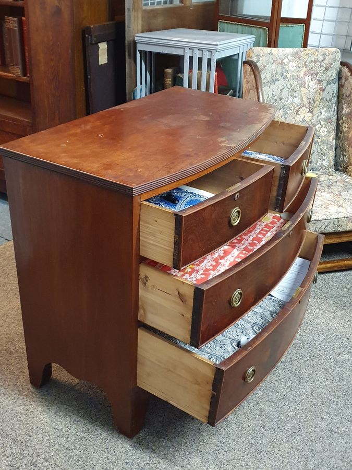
In this image, is the point at 231,286 over 13 ft away from the camera? Reply YES or NO.
Answer:
NO.
How much distance separates the camera from the white paper document?
Answer:
Roughly 9.1 ft.
Next: the open drawer @ 231,373 or the point at 305,105, which is closer to the camera?
Answer:
The open drawer @ 231,373.
Quick one: depth of the floral upholstered cushion @ 303,92?
Answer:
Roughly 12.1 ft.
Tell me the distance from the viewpoint to the point at 209,151.
Answer:
Roughly 7.6 ft.
The point at 66,54 — depth?
Answer:
Roughly 12.5 ft.
Estimate the true distance between the white paper document @ 291,280 and the point at 305,105.
Answer:
Roughly 4.1 ft.
